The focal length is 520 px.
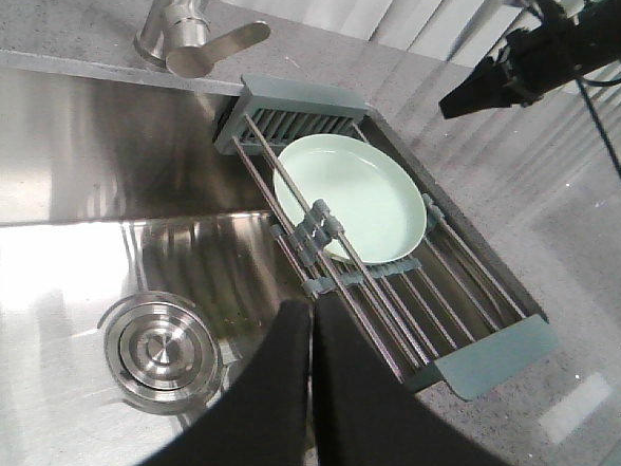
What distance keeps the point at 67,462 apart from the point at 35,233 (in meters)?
0.227

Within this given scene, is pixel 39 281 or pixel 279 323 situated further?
pixel 39 281

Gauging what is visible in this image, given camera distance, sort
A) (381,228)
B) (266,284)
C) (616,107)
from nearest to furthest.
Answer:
(381,228)
(266,284)
(616,107)

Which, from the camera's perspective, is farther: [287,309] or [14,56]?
[14,56]

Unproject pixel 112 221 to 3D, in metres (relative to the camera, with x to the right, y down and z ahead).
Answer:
(-0.222, -0.013, 0.586)

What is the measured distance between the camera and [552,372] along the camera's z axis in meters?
0.479

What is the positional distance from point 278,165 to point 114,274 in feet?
0.687

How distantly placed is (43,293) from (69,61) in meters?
0.219

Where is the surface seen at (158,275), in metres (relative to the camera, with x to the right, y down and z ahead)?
(-0.167, 0.047, 0.579)

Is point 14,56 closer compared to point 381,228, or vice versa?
point 14,56

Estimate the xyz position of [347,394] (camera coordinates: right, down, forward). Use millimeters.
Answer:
(6, 24, 79)

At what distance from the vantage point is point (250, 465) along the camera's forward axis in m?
0.060

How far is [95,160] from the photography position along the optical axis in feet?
1.664

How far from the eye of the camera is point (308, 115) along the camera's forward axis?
612 mm

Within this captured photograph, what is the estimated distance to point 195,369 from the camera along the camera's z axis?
1.765 feet

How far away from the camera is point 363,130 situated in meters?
0.683

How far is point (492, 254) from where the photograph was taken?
582 mm

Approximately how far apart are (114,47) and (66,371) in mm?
290

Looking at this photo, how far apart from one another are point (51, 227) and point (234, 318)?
0.217 metres

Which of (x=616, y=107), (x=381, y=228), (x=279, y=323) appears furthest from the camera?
(x=616, y=107)

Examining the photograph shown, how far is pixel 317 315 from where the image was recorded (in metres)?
0.107

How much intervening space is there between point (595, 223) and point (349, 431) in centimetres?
85.3

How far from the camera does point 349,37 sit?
80.6 centimetres
